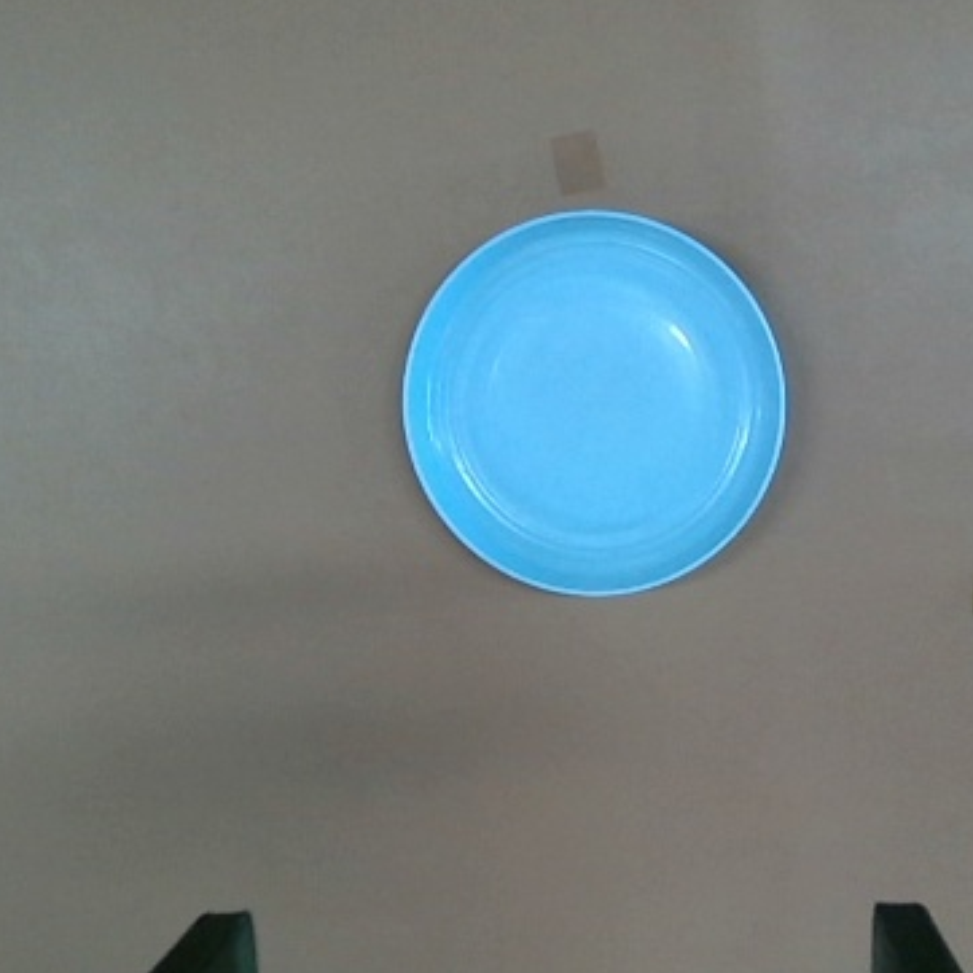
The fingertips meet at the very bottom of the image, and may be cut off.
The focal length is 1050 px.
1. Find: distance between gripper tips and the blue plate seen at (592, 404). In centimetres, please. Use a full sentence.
The blue plate is located 41.4 cm from the end effector's fingertips.
